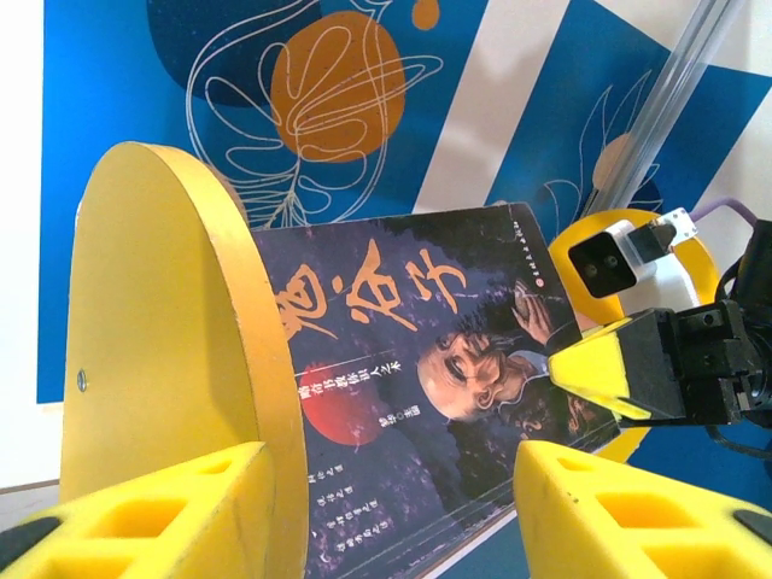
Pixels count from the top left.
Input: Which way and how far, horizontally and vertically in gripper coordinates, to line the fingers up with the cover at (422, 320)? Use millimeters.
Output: Right 15 mm, down 42 mm
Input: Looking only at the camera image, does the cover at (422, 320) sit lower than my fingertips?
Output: No
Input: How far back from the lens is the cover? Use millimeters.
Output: 231 mm
